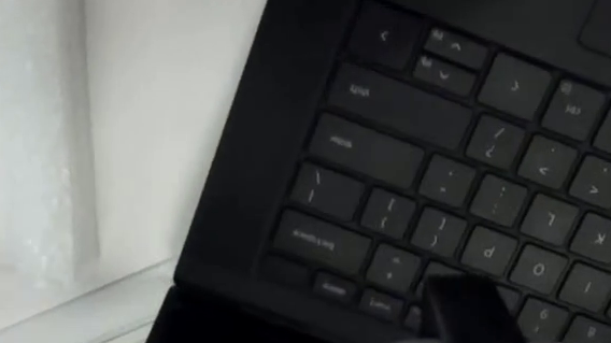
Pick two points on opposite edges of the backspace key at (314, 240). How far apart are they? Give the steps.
Real span ≈ 3.2 cm
Edges: (279, 228), (365, 259)
Apparent span = √((365 - 279)² + (259 - 228)²) = 91 px
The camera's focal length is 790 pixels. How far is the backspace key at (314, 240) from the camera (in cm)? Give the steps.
Distance from the camera = focal length · real span / apparent span = 790 · 3.2 / 91 = 27.8 cm
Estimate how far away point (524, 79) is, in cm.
25.7
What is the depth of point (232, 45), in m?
0.263
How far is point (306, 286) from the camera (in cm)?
28.6
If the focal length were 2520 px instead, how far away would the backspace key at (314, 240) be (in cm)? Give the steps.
Distance from the camera = focal length · real span / apparent span = 2520 · 3.2 / 91 = 88.6 cm
